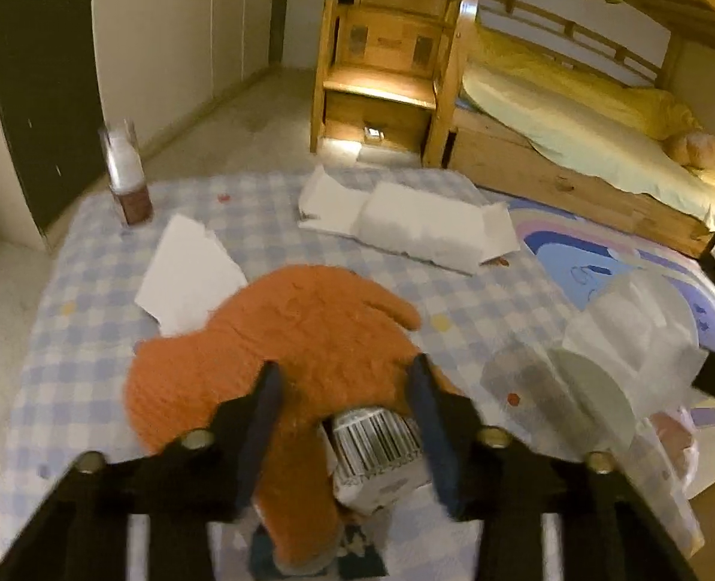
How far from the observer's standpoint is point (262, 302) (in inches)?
5.61

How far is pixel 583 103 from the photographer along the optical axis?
5.498 feet

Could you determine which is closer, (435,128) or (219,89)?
(435,128)

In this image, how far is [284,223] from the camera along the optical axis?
0.314 meters

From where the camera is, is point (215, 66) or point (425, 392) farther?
point (215, 66)

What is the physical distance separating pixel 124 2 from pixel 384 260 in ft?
4.028

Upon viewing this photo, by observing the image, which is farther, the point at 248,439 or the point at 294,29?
the point at 294,29

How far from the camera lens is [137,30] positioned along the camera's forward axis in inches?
33.13

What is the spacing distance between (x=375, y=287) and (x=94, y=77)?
3.868ft

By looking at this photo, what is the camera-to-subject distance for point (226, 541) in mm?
140

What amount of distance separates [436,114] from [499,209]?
0.976 metres

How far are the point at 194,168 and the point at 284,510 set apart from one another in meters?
1.316

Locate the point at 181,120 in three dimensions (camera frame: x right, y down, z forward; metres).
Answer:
(-0.758, -0.733, 1.344)

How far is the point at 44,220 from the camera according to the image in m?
0.748

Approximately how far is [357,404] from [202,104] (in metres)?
1.790

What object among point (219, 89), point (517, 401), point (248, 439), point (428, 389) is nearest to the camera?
point (248, 439)

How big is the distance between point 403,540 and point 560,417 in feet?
0.437

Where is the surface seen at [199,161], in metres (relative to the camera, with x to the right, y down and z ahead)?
(-0.581, -0.476, 1.218)

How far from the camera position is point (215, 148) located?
4.268 feet

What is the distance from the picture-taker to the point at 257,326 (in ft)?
0.450

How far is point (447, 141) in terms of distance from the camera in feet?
4.073

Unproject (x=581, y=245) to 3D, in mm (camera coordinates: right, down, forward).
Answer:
(820, -157, 1163)

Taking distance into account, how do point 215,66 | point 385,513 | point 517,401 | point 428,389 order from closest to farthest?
point 428,389
point 385,513
point 517,401
point 215,66
